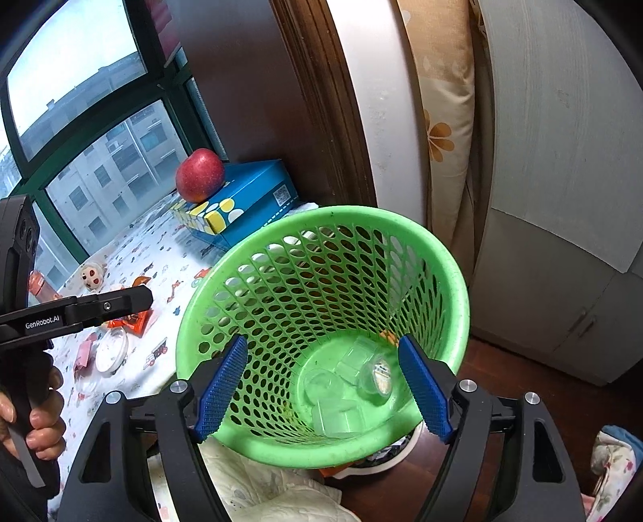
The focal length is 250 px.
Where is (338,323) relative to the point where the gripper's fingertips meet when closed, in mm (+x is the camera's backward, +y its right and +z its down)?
(-289, 29, 49)

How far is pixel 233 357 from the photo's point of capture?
0.099m

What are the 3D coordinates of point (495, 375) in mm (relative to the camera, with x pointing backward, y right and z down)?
(-594, 556, 323)

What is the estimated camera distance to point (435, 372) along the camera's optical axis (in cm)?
8.3

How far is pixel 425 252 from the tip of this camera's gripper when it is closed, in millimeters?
144

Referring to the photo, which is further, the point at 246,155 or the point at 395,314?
the point at 246,155

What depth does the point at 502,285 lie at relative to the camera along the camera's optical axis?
0.496m

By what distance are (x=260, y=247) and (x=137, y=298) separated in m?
0.181

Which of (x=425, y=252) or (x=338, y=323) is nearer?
(x=425, y=252)

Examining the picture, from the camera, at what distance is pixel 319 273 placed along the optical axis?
351mm

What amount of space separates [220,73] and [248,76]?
0.088m

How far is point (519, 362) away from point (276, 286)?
2.643 feet

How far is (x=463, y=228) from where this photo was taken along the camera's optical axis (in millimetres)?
691

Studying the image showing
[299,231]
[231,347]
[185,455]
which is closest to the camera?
[185,455]

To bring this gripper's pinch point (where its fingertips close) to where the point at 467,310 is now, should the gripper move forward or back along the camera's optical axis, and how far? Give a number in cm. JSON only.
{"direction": "forward", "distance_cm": 2.8}

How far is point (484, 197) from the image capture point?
1.994 feet

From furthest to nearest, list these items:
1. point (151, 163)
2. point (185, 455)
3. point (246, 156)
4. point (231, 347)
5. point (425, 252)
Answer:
point (151, 163) > point (246, 156) > point (425, 252) > point (231, 347) > point (185, 455)

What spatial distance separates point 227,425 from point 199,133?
0.985 meters

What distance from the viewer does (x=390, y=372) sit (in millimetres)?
351

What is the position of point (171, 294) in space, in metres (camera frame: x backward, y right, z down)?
(-0.368, -0.256, 0.035)

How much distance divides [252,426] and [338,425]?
19.8cm

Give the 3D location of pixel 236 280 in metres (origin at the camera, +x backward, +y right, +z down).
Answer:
(-0.293, -0.104, 0.008)

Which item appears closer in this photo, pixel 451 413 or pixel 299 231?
pixel 451 413

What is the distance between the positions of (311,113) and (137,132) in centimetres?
80.7

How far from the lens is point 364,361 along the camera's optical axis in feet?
1.305

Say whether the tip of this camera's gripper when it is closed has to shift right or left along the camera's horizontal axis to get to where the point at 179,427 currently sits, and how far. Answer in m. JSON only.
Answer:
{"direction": "left", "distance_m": 0.043}

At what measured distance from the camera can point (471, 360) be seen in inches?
25.91
